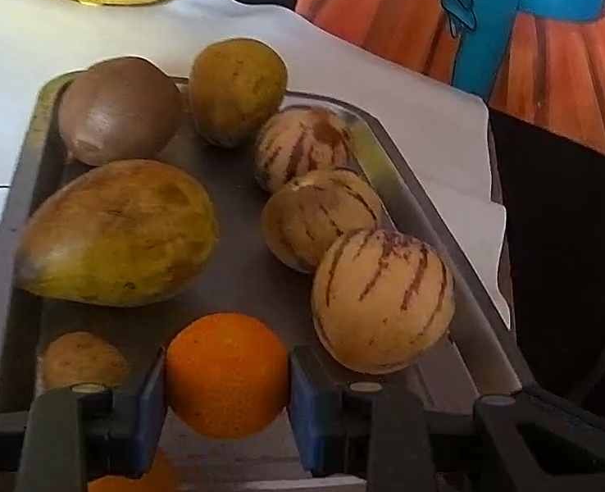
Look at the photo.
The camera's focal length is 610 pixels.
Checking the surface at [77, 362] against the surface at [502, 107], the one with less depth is the surface at [77, 362].
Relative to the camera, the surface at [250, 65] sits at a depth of 12.2 inches.
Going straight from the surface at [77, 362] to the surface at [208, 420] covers 2.1 inches.
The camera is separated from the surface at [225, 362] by 5.3 inches.
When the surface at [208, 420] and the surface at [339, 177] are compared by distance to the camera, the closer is the surface at [208, 420].
